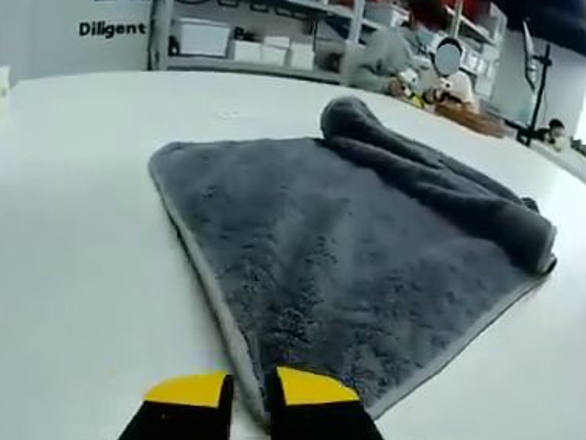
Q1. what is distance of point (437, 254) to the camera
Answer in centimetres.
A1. 24.3cm

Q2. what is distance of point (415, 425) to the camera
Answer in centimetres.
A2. 12.5cm

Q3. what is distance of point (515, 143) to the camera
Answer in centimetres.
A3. 141.0cm

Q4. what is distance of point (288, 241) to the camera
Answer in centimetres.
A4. 21.0cm

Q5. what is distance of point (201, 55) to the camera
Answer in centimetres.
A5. 212.0cm

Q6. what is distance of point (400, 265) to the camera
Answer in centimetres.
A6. 21.9cm

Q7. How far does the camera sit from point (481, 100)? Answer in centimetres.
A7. 397.6cm

